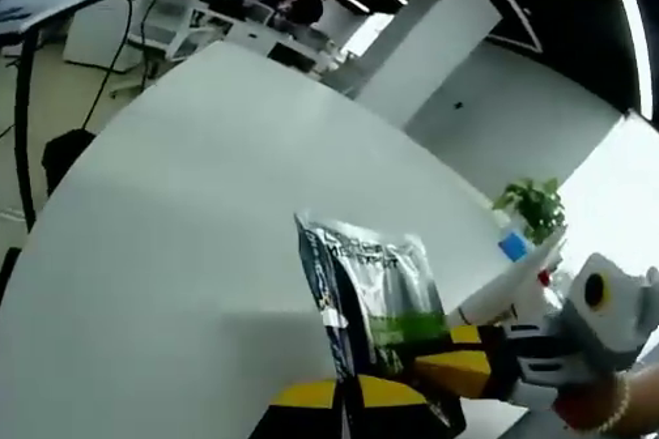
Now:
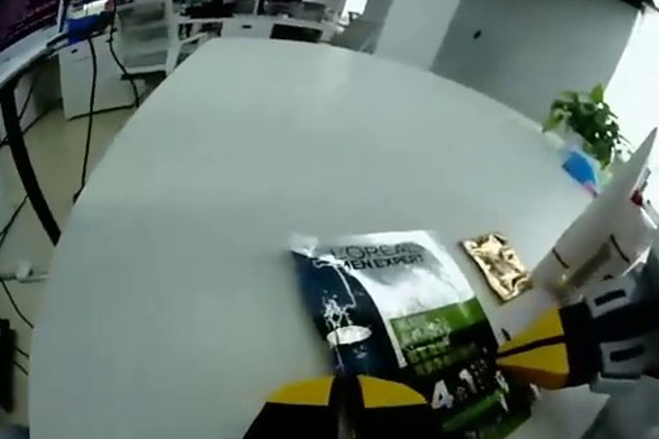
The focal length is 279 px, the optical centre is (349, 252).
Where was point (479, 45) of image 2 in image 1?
[456, 115]
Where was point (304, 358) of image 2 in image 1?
[251, 335]
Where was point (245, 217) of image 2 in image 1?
[223, 218]
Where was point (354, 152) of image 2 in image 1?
[316, 190]
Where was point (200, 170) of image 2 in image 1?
[193, 167]
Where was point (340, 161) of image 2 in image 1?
[304, 195]
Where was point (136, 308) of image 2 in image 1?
[123, 262]
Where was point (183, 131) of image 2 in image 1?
[183, 126]
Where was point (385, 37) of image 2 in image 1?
[372, 86]
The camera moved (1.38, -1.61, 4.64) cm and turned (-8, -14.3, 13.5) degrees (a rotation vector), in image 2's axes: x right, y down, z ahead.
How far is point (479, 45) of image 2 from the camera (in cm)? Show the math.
Same point in image 1: (456, 115)
Lens distortion: too large to triangulate
Estimated depth ~ 234.4 cm
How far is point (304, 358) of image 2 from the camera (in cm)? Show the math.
Same point in image 1: (251, 335)
Lens distortion: too large to triangulate
Estimated depth ~ 12.7 cm
